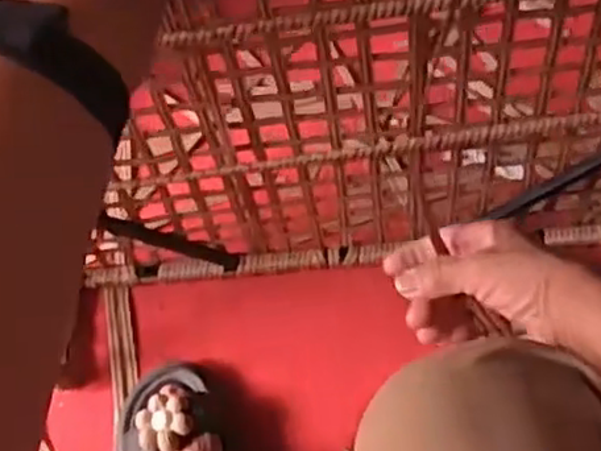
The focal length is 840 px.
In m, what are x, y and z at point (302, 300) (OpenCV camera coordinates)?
(0.000, 0.077, 0.958)

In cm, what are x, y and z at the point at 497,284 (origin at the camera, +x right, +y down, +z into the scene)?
(11.9, 3.2, 53.1)

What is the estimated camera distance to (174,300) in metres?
0.97

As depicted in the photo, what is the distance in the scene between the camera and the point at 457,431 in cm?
41.8

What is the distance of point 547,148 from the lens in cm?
82.6

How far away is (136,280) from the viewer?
0.97m

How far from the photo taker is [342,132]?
0.77 meters

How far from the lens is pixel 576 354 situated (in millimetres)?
495

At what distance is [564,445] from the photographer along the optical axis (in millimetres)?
425

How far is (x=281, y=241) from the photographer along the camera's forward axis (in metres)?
0.95

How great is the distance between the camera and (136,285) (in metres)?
0.96
